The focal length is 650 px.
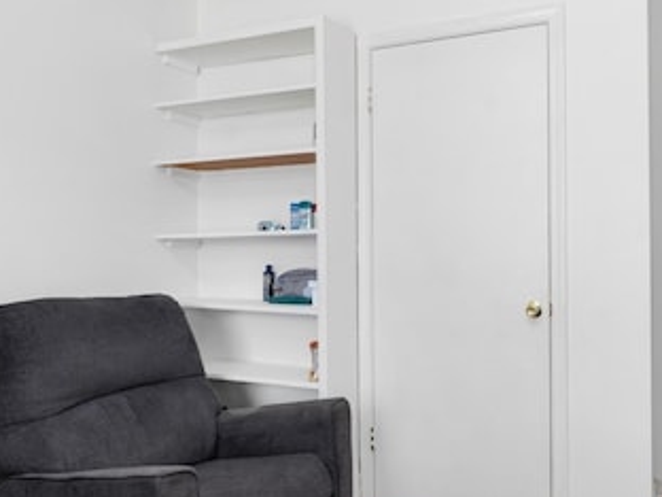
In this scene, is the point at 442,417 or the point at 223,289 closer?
the point at 442,417

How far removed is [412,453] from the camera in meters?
2.69

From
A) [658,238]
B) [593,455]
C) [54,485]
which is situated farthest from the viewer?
[658,238]

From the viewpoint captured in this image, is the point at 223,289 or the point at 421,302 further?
the point at 223,289

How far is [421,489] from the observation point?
266cm

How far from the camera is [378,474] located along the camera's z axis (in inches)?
109

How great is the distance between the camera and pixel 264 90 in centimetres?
291

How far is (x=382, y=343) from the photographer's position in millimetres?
2759

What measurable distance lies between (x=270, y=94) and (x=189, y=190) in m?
0.72

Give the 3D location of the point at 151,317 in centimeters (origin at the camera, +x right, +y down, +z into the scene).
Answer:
(-63, 25, 239)

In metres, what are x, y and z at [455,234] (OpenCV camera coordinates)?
(0.51, -0.05, 2.59)

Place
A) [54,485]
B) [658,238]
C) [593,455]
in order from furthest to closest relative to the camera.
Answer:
1. [658,238]
2. [593,455]
3. [54,485]

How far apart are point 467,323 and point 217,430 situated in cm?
104

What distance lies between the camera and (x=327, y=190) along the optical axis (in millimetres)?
2592

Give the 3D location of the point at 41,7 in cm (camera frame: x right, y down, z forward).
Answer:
(-106, -89, 256)

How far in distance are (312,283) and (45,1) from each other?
1.47m

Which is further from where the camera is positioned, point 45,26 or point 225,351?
point 225,351

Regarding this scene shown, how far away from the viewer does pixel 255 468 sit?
2.04 metres

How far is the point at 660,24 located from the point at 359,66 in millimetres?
1427

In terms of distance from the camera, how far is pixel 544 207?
242 cm

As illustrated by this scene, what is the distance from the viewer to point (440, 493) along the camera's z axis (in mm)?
2621

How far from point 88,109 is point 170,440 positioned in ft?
4.50

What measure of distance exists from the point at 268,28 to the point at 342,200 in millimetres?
763
